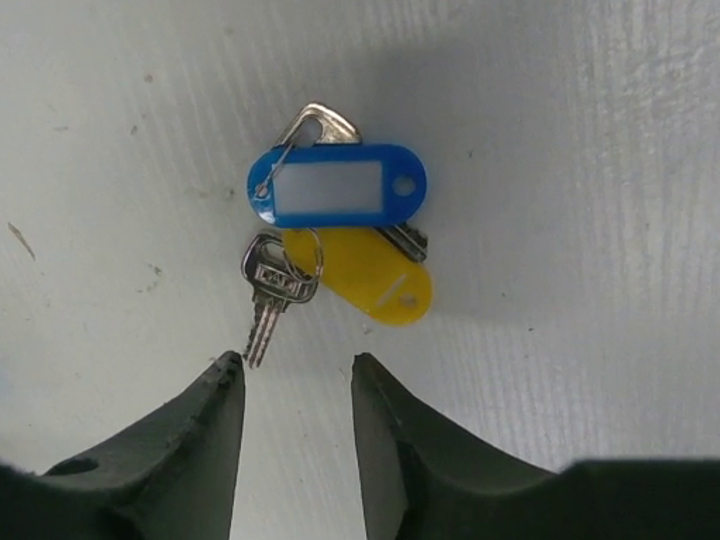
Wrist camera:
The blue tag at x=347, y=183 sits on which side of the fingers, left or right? right
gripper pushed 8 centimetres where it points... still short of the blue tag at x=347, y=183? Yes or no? no
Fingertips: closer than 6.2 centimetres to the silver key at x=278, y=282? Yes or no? yes
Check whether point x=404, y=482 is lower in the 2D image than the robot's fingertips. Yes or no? yes
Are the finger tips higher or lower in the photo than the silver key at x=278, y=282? lower
